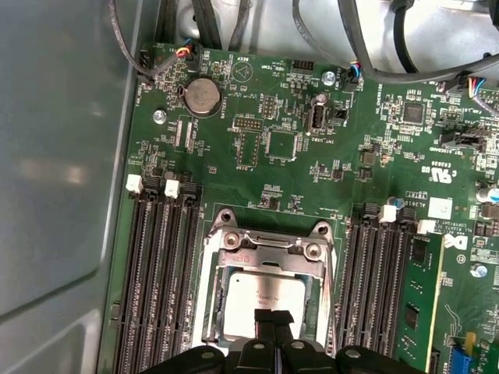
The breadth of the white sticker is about 1.3 cm.
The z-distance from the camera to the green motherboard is 17.9 cm.
